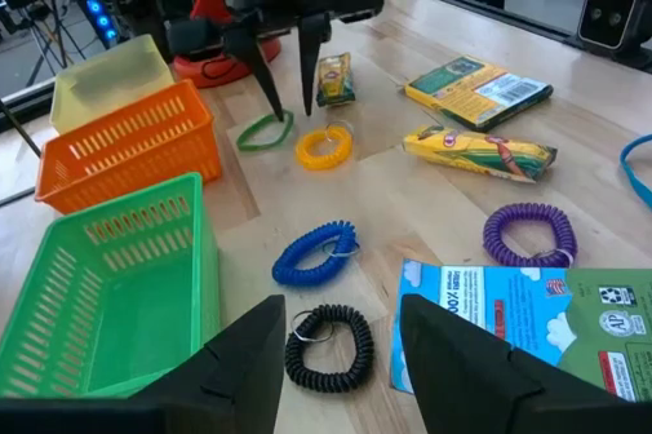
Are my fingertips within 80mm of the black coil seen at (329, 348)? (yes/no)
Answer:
No.
